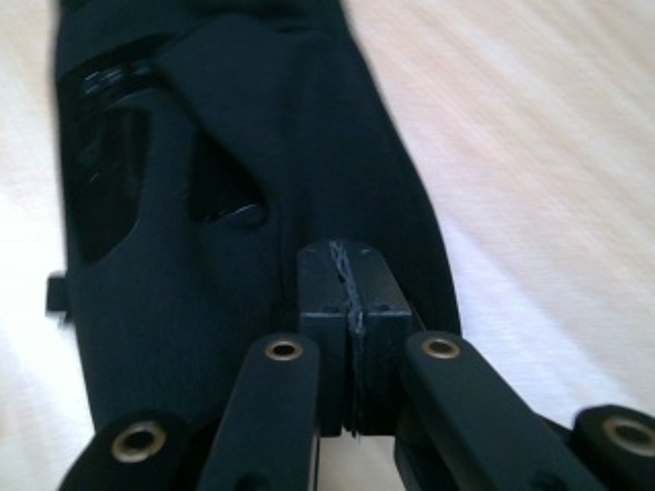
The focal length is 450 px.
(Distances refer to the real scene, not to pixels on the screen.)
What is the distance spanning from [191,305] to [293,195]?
0.037 metres

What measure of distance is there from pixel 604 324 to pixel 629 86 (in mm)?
87

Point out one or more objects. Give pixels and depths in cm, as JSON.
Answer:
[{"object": "black glove", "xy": [275, 205], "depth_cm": 11.0}]

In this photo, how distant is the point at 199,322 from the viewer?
3.76 inches

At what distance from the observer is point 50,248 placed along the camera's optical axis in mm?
113

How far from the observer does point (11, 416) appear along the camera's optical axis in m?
0.104

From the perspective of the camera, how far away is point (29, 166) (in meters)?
0.129

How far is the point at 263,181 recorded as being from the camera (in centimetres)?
11.3

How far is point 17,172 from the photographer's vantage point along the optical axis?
0.420 feet

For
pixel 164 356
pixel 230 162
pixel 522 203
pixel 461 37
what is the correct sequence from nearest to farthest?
pixel 164 356 < pixel 230 162 < pixel 522 203 < pixel 461 37

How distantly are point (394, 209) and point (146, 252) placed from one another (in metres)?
0.060

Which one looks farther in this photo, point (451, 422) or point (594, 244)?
point (594, 244)

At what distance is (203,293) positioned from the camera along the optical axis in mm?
98

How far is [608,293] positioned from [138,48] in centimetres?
15.8

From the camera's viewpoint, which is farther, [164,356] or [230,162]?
[230,162]

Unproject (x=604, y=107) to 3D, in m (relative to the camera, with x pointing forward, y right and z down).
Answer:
(0.155, 0.093, -0.046)

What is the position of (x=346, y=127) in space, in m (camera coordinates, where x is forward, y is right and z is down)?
(0.125, 0.005, -0.033)

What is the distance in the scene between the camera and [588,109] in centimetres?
15.4
